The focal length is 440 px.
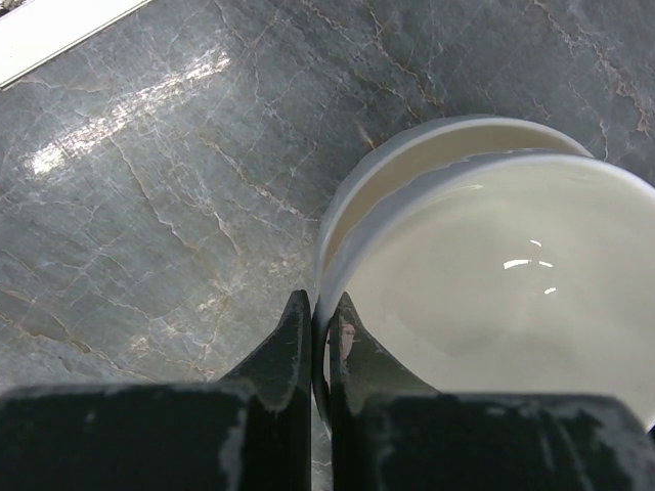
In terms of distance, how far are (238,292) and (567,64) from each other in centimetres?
19.2

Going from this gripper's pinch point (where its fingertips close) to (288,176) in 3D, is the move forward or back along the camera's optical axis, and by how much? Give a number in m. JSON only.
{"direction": "forward", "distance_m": 0.058}

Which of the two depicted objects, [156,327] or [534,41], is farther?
[156,327]

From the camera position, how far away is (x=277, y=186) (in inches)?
8.19

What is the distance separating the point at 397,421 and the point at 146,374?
0.237 metres

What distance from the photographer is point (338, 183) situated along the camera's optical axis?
0.211 metres

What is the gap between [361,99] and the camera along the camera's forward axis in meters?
0.198

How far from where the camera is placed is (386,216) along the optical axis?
116 millimetres

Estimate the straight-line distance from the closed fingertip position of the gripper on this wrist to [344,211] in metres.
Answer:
0.071

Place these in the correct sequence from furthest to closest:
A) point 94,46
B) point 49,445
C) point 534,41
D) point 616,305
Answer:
point 534,41 → point 94,46 → point 616,305 → point 49,445

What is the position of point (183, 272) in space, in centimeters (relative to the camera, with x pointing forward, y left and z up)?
(21.8, 7.1, -1.3)

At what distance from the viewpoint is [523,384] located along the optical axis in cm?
16.4

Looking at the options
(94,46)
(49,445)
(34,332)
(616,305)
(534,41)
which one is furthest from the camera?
(34,332)

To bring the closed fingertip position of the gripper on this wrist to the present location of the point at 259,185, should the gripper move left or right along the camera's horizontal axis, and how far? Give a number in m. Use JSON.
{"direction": "left", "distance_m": 0.030}

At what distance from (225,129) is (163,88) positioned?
3.0cm

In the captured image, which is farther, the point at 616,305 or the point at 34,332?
the point at 34,332

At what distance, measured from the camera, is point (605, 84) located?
0.688 ft

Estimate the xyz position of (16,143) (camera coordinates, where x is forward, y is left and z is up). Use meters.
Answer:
(0.187, 0.132, 0.043)

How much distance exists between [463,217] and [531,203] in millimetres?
23

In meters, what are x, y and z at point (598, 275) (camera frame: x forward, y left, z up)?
(0.152, -0.094, -0.011)

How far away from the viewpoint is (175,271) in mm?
218

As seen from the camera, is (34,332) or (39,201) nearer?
(39,201)

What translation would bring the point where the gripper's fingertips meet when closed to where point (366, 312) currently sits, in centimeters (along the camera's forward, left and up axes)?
(1.2, -1.6, -0.5)

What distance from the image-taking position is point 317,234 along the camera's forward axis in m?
0.220

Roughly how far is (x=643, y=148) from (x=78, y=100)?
270 mm

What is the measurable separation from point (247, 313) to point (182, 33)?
134mm

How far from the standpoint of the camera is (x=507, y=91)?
0.673 ft
